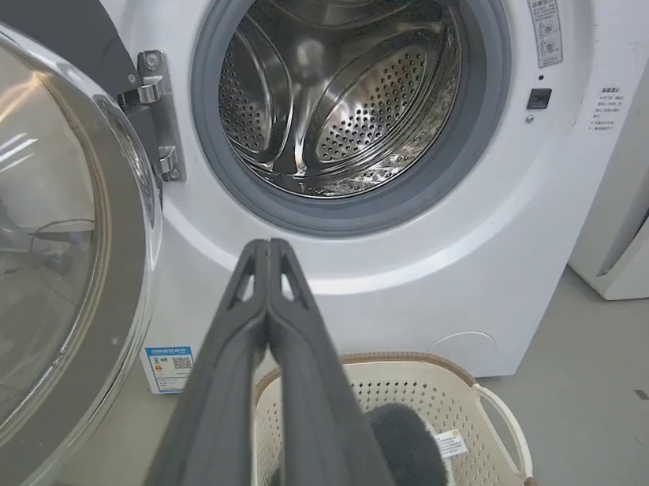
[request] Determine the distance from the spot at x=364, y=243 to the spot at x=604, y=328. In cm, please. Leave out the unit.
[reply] 61.7
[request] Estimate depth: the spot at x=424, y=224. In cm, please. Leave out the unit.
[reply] 50.8
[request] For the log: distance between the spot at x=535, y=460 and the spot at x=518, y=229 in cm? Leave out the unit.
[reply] 35.2
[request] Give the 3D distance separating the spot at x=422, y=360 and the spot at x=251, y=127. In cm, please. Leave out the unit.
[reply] 53.3
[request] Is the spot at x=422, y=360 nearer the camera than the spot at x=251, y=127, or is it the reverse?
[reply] spot at x=422, y=360
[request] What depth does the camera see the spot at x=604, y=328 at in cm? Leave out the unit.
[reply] 82.4
